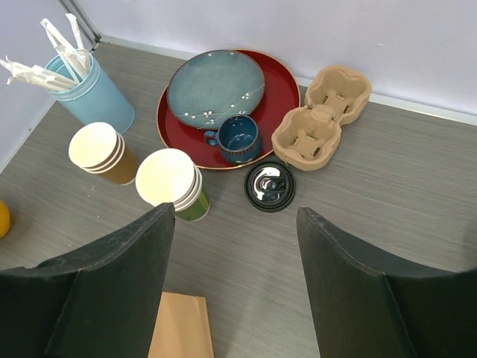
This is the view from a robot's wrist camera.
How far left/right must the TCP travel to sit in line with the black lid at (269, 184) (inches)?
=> Best guess: 2.0 inches to the right.
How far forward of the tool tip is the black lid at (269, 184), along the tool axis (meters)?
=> Looks like 0.228 meters.
